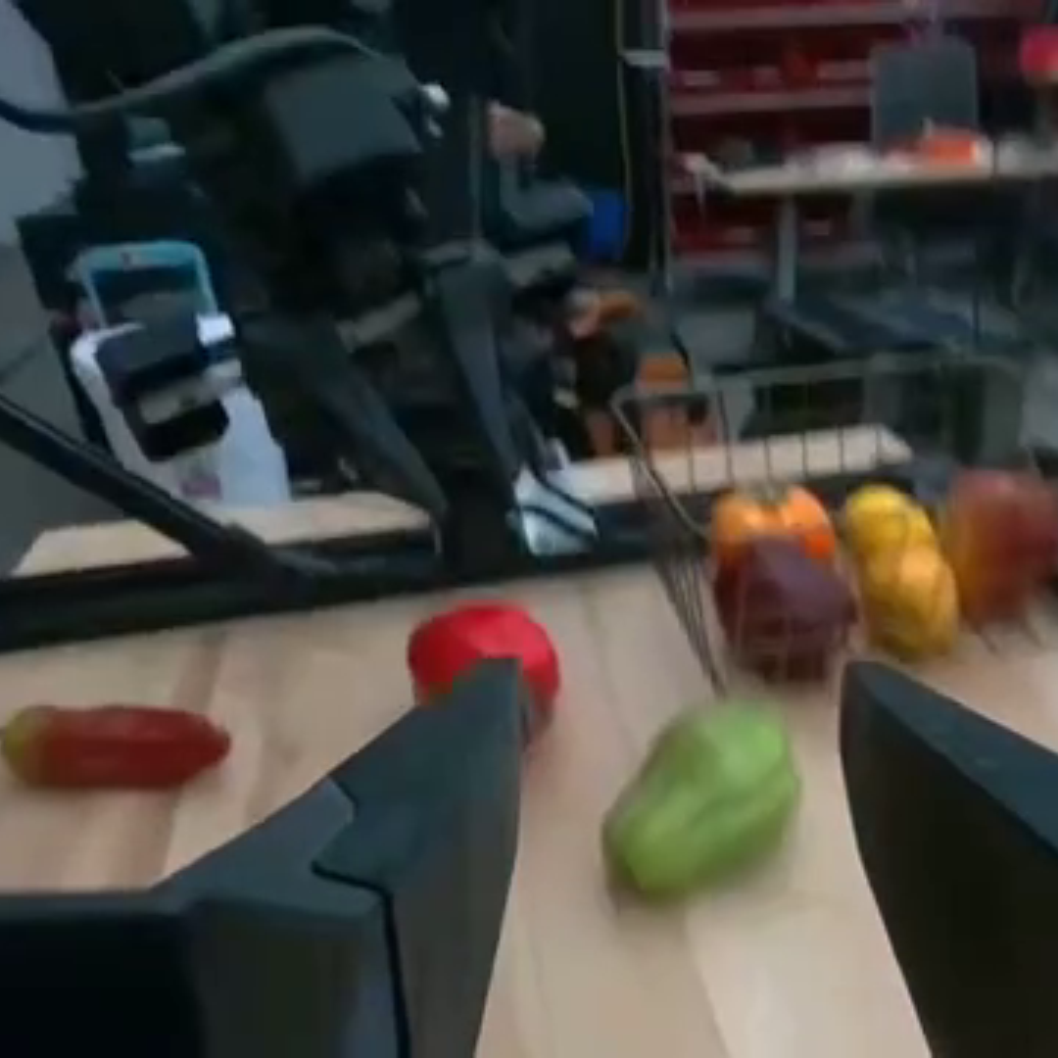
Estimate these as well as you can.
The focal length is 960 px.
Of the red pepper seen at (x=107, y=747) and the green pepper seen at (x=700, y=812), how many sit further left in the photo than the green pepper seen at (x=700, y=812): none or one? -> One
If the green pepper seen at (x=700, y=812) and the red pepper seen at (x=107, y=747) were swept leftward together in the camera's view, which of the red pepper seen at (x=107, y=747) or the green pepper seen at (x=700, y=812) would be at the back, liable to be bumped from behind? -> The green pepper
